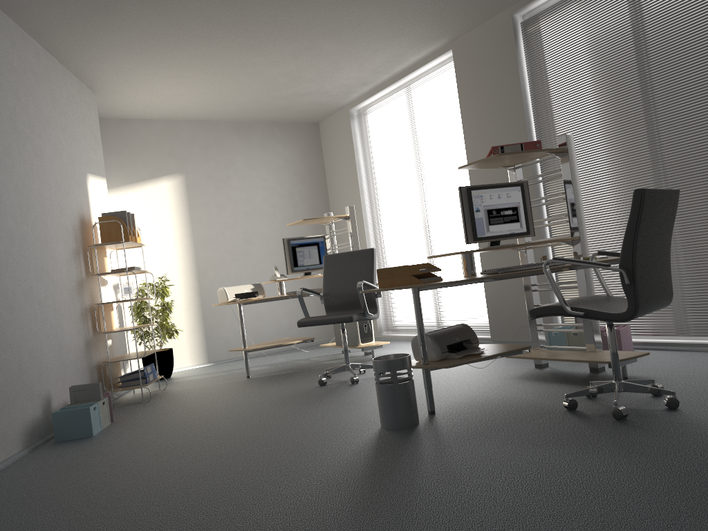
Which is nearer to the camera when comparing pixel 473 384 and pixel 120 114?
pixel 473 384

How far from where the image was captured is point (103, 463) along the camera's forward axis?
3298 mm

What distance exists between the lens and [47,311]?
14.5ft

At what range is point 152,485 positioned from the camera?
2790 mm

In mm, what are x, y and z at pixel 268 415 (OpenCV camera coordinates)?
(-556, 975, 3993)

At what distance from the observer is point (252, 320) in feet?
25.3

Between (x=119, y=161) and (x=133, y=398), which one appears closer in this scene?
(x=133, y=398)

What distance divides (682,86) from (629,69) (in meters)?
0.45

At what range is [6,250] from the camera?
154 inches

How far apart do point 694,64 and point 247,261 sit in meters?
5.28

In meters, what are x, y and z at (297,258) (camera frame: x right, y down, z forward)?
(-0.58, -0.07, 6.32)

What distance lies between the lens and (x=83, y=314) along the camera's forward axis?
5.09 meters

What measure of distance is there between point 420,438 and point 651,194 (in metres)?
1.56

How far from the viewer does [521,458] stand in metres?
2.50

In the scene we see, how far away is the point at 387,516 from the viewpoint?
2074mm

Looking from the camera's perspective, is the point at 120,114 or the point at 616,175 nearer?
the point at 616,175

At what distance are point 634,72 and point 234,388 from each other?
4.05 meters

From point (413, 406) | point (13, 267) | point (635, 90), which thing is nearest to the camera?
point (413, 406)

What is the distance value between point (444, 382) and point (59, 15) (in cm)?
385

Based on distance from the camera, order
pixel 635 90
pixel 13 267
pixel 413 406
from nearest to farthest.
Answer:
pixel 413 406
pixel 13 267
pixel 635 90

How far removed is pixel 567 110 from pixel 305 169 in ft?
13.2

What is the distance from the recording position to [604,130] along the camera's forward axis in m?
4.79

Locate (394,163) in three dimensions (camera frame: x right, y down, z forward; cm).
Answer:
(48, -120, 721)
